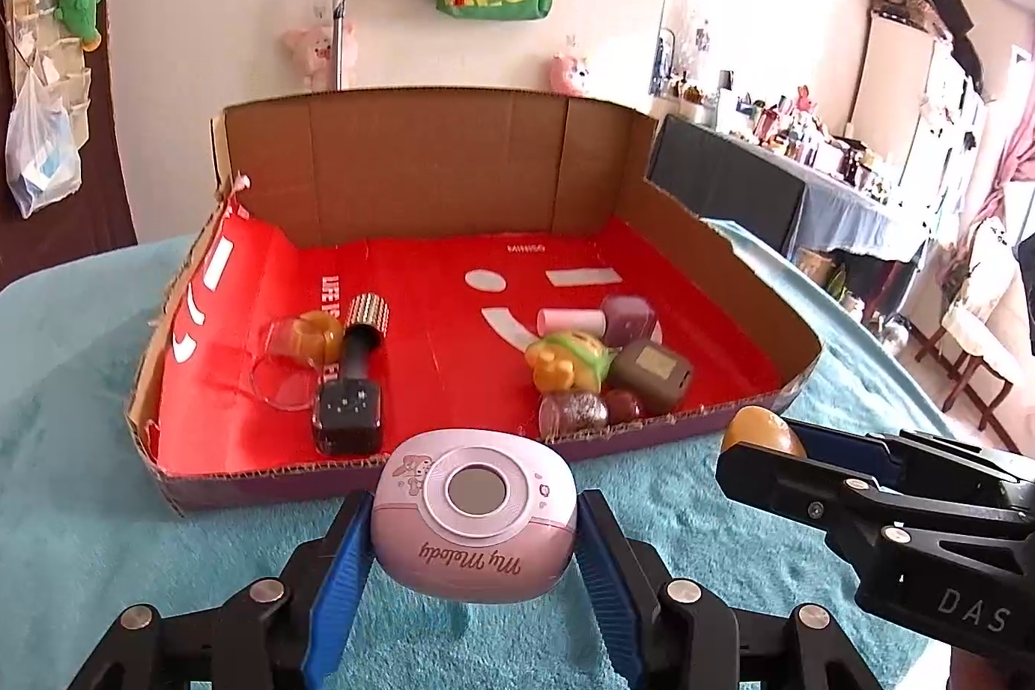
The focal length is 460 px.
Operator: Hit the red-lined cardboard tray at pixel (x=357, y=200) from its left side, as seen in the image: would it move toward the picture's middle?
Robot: yes
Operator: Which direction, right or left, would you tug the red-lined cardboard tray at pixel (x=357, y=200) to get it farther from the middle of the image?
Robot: left
